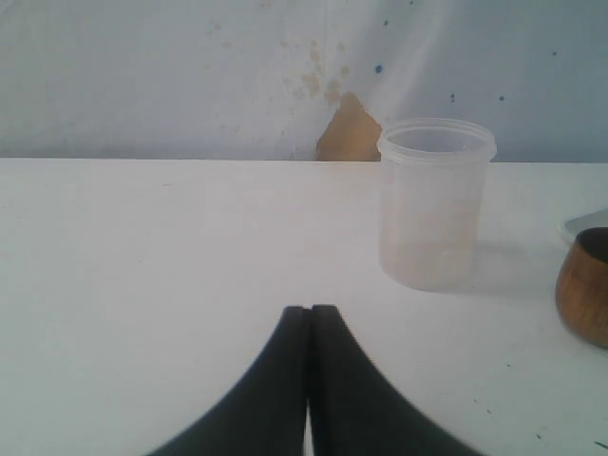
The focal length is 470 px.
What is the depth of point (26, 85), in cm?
76.2
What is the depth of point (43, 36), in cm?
72.5
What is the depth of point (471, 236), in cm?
43.9
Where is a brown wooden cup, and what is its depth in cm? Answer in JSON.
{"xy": [584, 285], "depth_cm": 36.2}
